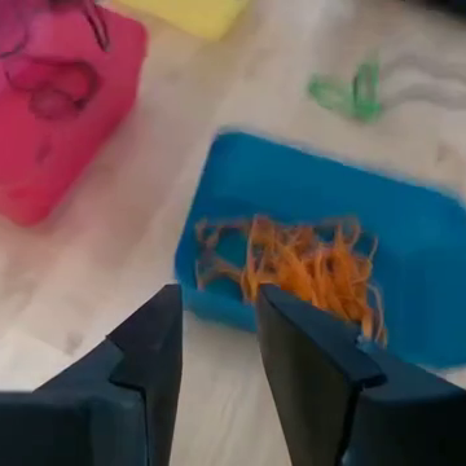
The cut-off blue basket located at (271, 180) sideways from the fingers: how far? I need it in cm. Answer: right by 5.9 centimetres
How far must you still advance to be level with the cut-off blue basket located at (271, 180)? I need it in cm. Answer: 22.3 centimetres
